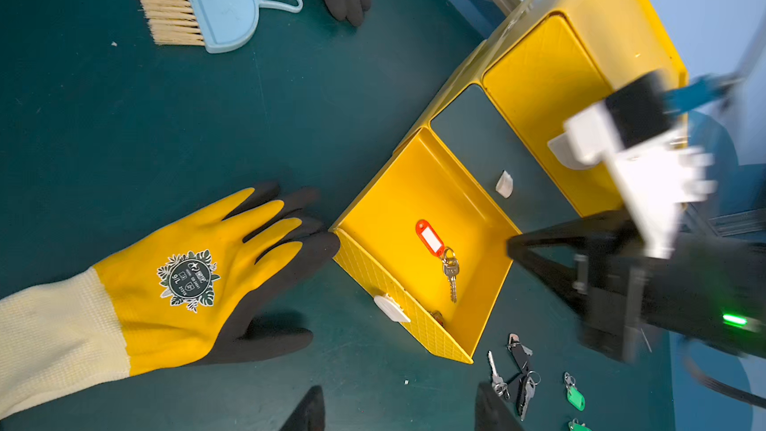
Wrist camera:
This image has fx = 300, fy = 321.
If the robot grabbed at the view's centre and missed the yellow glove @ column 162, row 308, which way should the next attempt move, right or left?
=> left
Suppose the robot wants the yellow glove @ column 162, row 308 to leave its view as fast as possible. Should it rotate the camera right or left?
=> right
